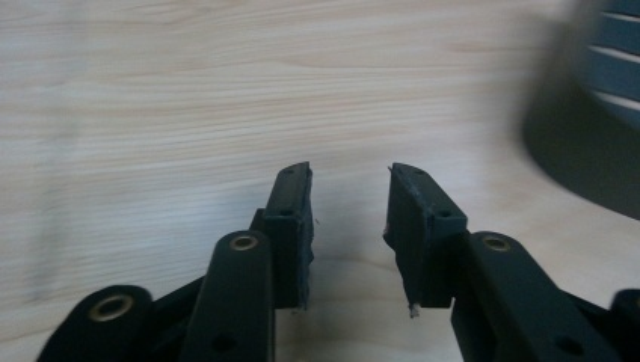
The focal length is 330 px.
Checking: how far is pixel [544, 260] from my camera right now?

roughly 4.9 in

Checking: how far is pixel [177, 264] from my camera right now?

roughly 4.3 in

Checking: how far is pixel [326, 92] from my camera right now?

roughly 6.0 in

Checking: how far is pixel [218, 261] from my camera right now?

roughly 2.6 in

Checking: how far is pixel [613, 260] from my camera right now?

roughly 5.0 in

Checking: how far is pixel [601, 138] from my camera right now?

roughly 4.6 in

